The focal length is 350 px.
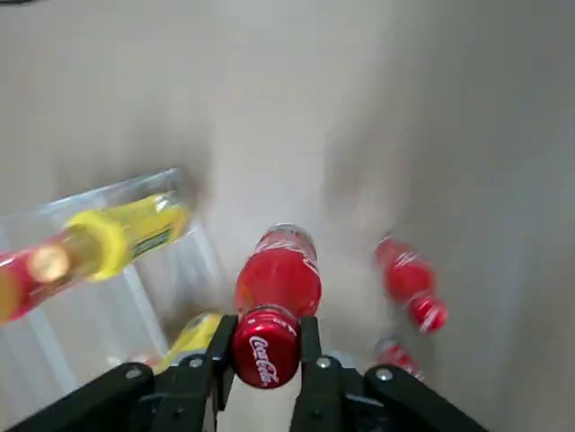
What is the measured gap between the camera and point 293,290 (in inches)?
6.56

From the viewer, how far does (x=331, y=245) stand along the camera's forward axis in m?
0.50

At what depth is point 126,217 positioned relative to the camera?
326 mm

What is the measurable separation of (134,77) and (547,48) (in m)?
0.53

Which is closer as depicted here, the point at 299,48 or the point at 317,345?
the point at 317,345

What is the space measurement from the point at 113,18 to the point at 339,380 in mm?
554

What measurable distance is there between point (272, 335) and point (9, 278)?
0.27 metres

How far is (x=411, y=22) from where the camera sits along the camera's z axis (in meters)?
0.42

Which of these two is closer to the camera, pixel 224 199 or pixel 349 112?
pixel 349 112

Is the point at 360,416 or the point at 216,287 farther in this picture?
the point at 216,287

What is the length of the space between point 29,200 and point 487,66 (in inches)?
26.99

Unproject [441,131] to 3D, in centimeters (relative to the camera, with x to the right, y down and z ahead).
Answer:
(19.5, -11.4, 44.3)

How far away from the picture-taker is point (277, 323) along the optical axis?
5.10 inches

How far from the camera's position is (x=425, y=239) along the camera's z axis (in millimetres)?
475

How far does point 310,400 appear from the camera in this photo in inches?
3.35

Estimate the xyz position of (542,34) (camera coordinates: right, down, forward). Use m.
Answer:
(0.297, -0.218, 0.406)

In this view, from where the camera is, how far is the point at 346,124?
45.8cm

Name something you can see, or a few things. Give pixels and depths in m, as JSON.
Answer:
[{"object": "cap", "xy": [266, 348], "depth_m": 0.129}]
